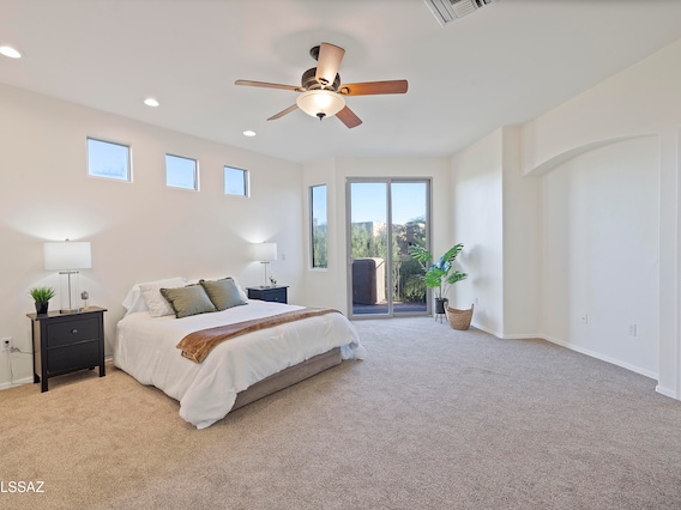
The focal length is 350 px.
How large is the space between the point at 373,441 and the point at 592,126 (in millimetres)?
3723

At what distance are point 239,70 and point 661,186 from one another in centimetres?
376

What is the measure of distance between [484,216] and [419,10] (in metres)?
3.50

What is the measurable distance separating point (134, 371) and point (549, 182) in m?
5.38

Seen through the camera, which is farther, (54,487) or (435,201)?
(435,201)

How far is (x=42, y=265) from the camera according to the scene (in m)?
3.38

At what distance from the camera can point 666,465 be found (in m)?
2.08

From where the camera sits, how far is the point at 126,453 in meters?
2.14

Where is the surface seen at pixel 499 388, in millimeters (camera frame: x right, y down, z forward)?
(1421, 1202, 3186)

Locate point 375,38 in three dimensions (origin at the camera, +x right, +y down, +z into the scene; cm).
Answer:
(26, -162, 261)

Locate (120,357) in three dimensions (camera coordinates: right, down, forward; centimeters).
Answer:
(-235, 109, 358)

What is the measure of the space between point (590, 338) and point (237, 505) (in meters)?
4.16

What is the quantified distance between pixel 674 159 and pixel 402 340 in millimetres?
3275

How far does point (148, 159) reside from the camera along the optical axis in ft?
14.0

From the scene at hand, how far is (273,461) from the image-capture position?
2.08 metres

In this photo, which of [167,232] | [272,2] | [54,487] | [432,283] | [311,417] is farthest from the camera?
[432,283]

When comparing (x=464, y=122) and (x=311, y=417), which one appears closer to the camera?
(x=311, y=417)

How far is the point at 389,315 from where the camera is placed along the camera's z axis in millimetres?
6290

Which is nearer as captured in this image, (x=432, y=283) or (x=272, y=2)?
(x=272, y=2)

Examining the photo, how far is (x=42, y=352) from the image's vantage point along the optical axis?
9.91 feet

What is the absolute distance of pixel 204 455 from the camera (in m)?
2.13

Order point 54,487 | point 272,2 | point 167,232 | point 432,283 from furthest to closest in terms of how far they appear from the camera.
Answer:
point 432,283
point 167,232
point 272,2
point 54,487

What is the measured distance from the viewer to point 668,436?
2.38m
